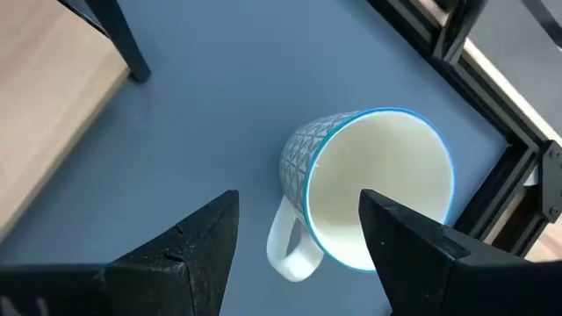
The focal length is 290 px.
How far does the arm still need to advance before the fingertips are even with the white handle, in centimetres? Tell me briefly. About 3.2 centimeters.
The white handle is the target. How far do I shift sideways and vertically to align, in centimetres? Tell me briefly. The move is 0.2 centimeters left and 5.7 centimeters down.
